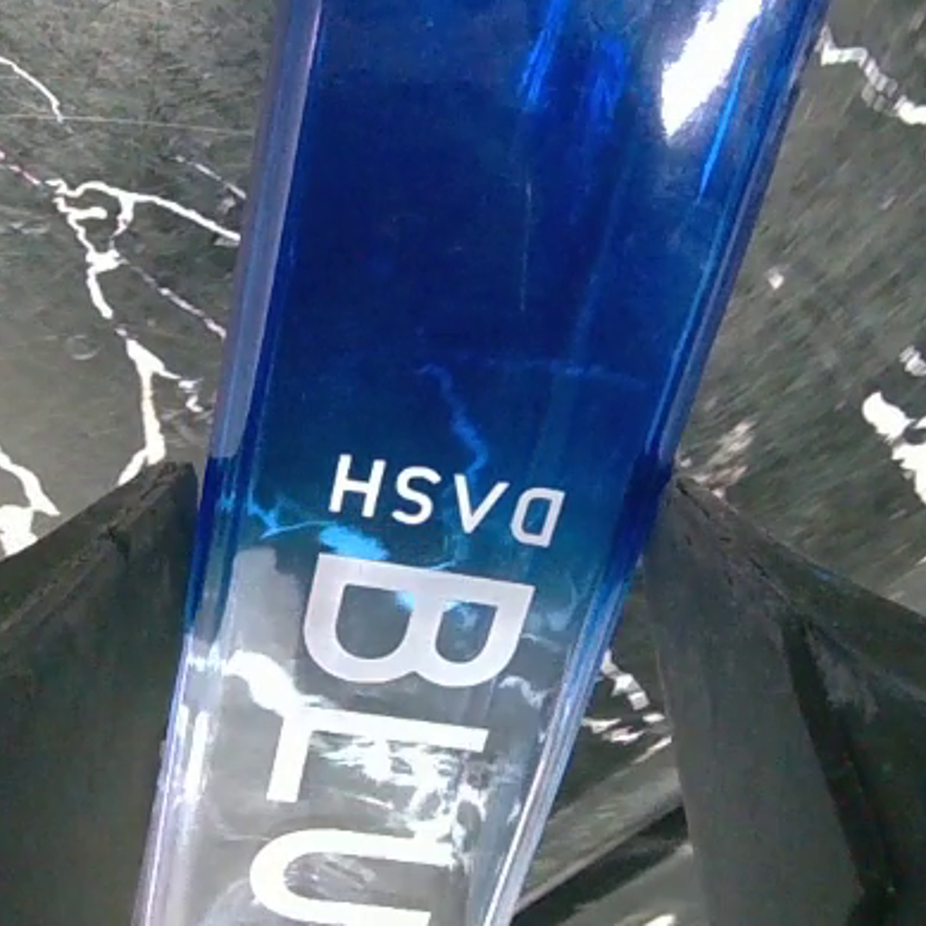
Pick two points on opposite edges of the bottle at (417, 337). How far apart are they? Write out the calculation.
Real size ≈ 5.5 cm
Endpoints: (235, 309), (696, 381)
Size in the image = √((696 − 235)² + (381 − 309)²) = 467 px
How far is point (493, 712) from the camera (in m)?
0.138
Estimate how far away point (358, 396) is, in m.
0.121
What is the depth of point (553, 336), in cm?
12.0
